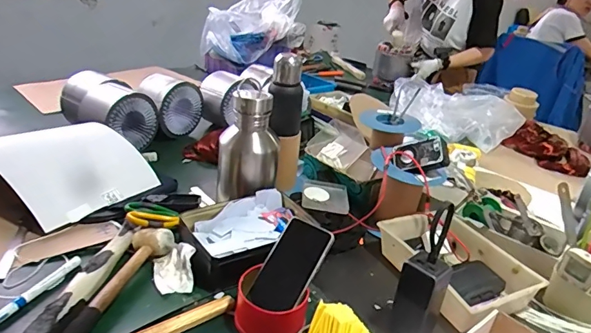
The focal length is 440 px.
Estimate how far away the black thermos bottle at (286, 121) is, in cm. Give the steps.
Opposite edges: (286, 52), (285, 191)
Actual span ≈ 30.1 cm
Span in pixels = sqrt((286 - 285)^2 + (191 - 52)^2) = 139 px
Depth = focal length * actual span / span in pixels = 440 * 30.1 / 139 = 95.3 cm
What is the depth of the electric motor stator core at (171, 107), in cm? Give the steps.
Opposite edges: (138, 91), (201, 91)
Actual span ≈ 17.2 cm
Span in pixels = 201 - 138 = 63 px
Depth = focal length * actual span / span in pixels = 440 * 17.2 / 63 = 120.1 cm
